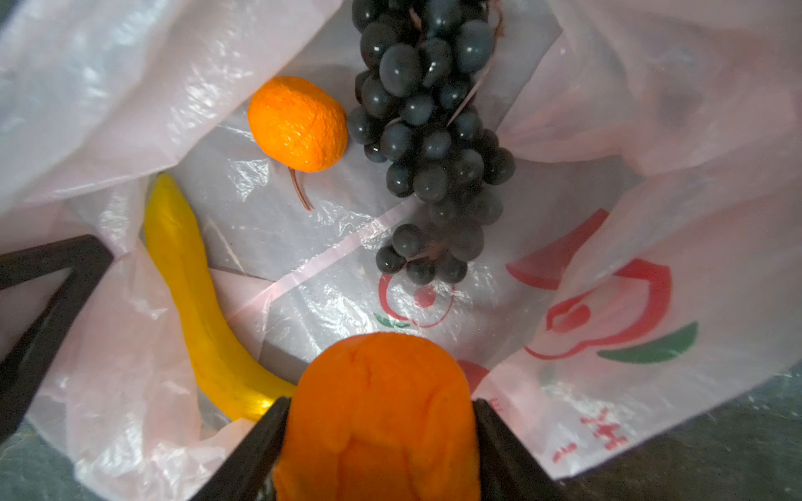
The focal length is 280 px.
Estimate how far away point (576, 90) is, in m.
0.164
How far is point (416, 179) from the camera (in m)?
0.141
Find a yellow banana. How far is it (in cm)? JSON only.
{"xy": [235, 381], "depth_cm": 17.6}
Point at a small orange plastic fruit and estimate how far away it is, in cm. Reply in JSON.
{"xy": [380, 439], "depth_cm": 7.0}
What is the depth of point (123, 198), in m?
0.144
